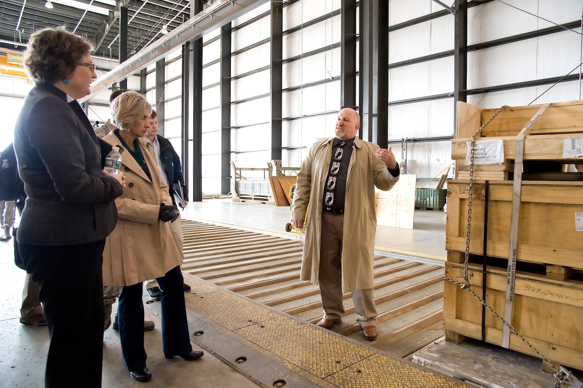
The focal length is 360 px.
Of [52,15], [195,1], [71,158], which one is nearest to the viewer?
[71,158]

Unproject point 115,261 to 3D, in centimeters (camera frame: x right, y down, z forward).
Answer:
(-99, 38, 205)

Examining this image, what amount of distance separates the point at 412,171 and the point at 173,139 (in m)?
17.2

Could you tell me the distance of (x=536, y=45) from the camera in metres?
10.6

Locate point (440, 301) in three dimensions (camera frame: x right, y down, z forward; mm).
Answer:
(1574, 1141, 3855)

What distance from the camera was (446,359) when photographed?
2.44m

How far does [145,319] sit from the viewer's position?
3.10m

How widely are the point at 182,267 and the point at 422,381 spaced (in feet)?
11.5

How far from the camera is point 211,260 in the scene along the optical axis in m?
5.31

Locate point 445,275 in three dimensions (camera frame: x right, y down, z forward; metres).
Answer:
(1.16, 0.61, 2.74)

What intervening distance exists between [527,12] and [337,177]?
10.7 meters

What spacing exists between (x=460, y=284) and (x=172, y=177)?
107 inches

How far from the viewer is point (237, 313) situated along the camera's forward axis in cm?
318

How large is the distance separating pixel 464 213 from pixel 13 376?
3.10 m

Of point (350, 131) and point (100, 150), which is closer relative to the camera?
point (100, 150)

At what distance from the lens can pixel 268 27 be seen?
18.2 meters

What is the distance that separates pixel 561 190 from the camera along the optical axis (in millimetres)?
2211

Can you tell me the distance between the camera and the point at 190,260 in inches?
207

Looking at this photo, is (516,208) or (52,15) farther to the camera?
(52,15)

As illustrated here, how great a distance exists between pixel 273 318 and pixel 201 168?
13.9 metres

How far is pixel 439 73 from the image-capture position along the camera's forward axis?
12.6 meters

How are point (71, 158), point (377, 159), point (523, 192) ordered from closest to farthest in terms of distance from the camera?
point (71, 158), point (523, 192), point (377, 159)

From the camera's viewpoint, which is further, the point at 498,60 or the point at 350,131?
the point at 498,60
